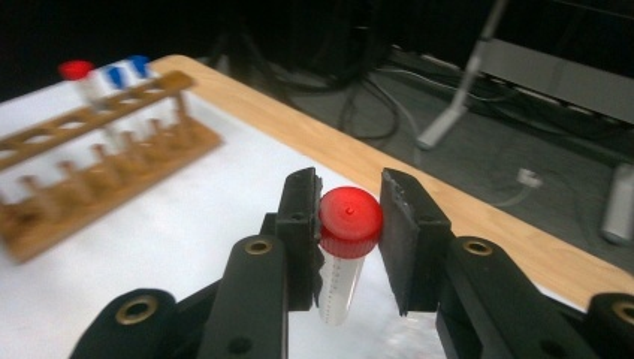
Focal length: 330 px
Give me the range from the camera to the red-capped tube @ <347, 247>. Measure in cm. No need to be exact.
Approx. 10 cm
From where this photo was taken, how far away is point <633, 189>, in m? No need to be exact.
Approx. 1.29 m
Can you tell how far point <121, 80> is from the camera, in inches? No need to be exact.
Approx. 13 in
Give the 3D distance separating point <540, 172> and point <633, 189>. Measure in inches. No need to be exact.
Approx. 13 in
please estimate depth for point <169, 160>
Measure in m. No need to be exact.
Approx. 0.39 m
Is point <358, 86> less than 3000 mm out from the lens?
Yes
